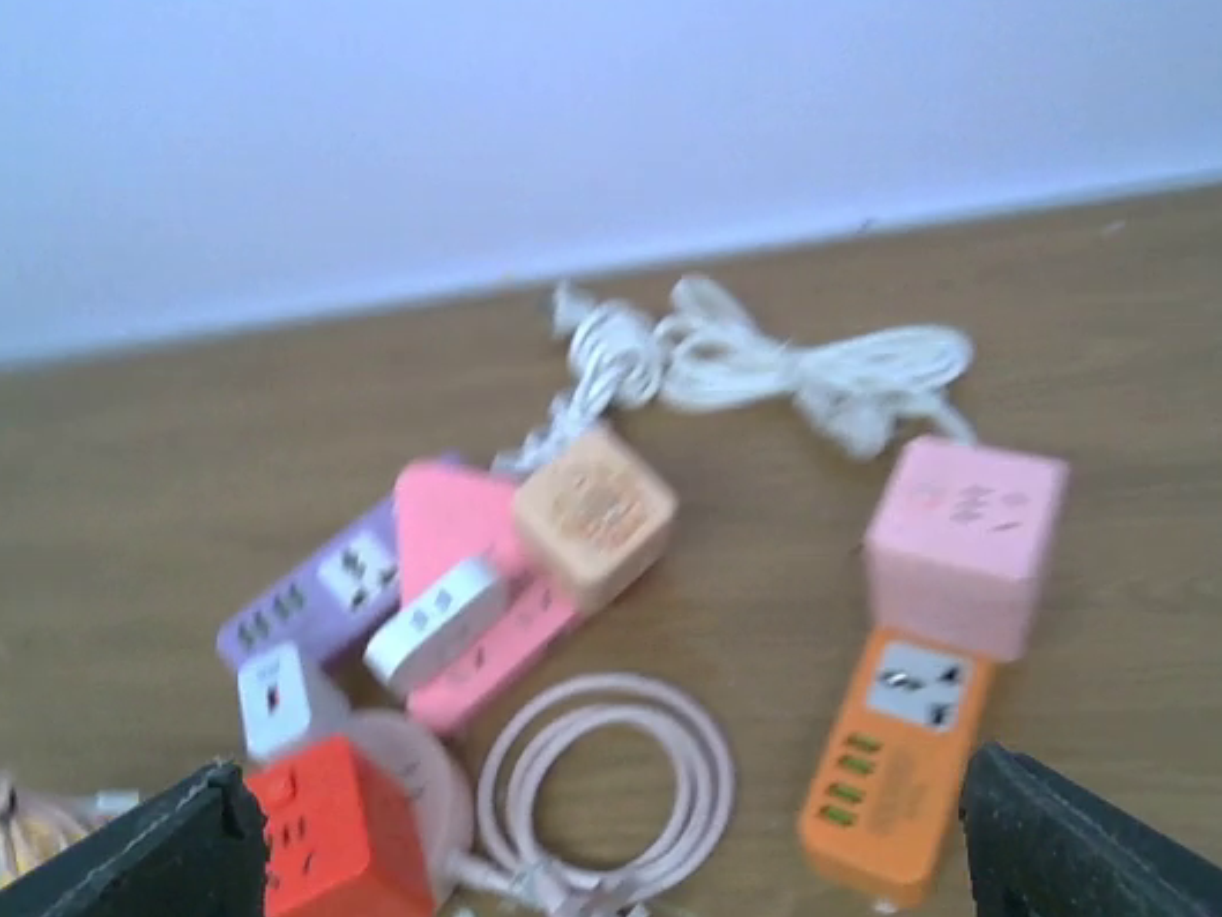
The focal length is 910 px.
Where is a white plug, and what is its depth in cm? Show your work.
Pixel: (465, 604)
Endpoints: (378, 678), (498, 570)
Apparent size = √((498 - 378)² + (678 - 570)²) = 161 px
Real size ≈ 6.6 cm
Distance = focal length × real size / apparent size = 910 × 6.6 / 161 = 37.3 cm
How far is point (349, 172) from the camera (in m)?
0.638
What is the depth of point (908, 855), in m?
0.324
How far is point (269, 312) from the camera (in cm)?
73.5
